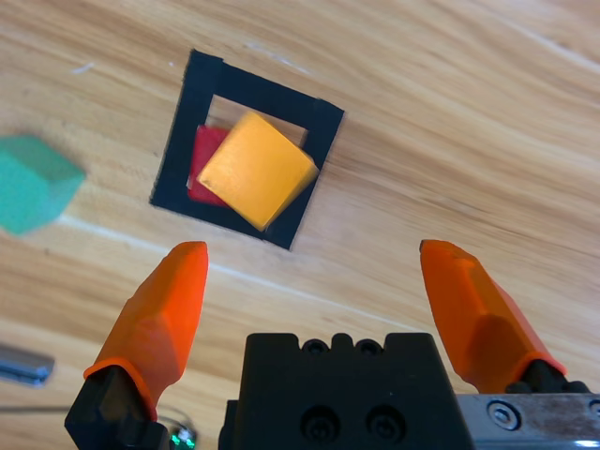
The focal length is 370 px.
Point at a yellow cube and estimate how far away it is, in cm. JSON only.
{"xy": [257, 172], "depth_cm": 16.8}
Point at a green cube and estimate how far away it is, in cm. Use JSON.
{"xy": [40, 182], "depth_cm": 20.1}
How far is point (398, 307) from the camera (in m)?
0.28
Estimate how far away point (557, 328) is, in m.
0.30
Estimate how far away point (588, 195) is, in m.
0.27
